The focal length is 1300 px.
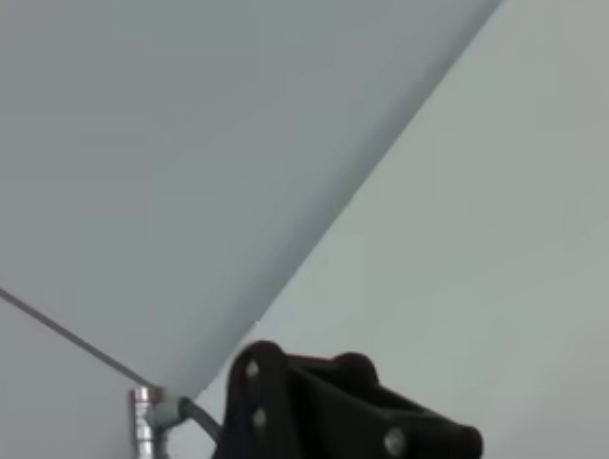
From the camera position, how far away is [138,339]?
2.373 feet

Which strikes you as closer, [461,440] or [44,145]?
[461,440]

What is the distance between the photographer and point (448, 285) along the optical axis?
0.629m

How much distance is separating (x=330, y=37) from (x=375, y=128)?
0.062m

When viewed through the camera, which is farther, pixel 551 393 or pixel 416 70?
pixel 416 70

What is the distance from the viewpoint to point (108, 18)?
665mm

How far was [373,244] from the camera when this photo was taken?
27.59 inches

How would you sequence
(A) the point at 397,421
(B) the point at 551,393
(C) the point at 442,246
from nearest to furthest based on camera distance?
(A) the point at 397,421
(B) the point at 551,393
(C) the point at 442,246

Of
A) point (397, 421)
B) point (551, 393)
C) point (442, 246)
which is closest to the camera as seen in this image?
point (397, 421)

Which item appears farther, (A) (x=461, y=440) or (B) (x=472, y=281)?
(B) (x=472, y=281)

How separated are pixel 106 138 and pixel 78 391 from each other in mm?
142

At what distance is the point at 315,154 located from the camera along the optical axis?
736 mm

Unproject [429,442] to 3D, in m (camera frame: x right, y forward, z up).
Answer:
(0.018, 0.190, -0.031)

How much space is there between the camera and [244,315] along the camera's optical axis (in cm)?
74.7

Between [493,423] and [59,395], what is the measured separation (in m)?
0.265

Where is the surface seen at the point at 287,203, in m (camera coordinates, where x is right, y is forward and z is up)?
(-0.010, 0.738, 0.015)

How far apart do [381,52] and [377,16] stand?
21mm

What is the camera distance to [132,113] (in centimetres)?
68.5

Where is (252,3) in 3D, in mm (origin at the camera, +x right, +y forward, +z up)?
(-28, 694, 121)

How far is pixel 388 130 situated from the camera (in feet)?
2.460

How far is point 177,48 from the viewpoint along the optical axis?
0.685 meters

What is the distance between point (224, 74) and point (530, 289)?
0.708ft

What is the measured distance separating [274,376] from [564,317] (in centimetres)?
36.0
